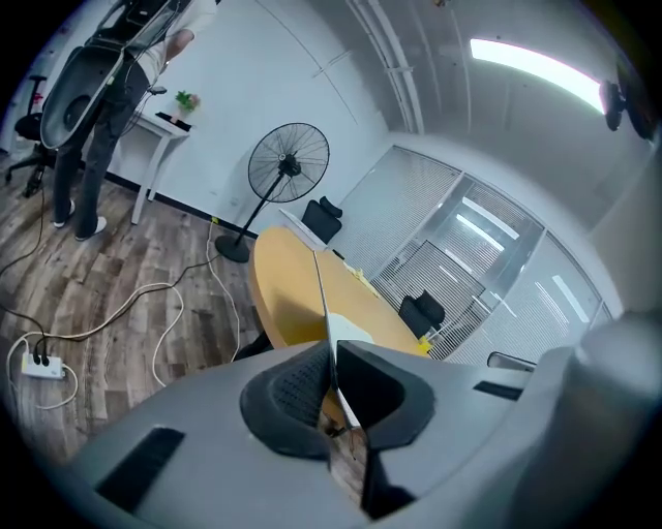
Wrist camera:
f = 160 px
Distance from the notebook @ [343, 329] to pixel [384, 309]? Report lengths in mm.
Answer: 574
Relative to the camera, is pixel [258, 173] farther off than pixel [411, 169]? Yes or no?
Answer: no
How far off is pixel [220, 142] from pixel [258, 173]? Report lengths in mm.
Answer: 567
Tell me: the notebook @ [343, 329] or pixel [363, 221], which is nearer the camera?
Answer: notebook @ [343, 329]
In the actual world, pixel [363, 221] is how far from pixel [205, 147]? Report lengths in mm.
Answer: 1906
Based on this photo, what's the distance between pixel [325, 273] and pixel [411, 169]? Report lengths in mm.
Answer: 1964
I need to know: is pixel [325, 273] over 200 mm from the camera? Yes or no?
Answer: yes
please estimate depth for pixel [205, 147]
Report lengths in mm.
Answer: 1024
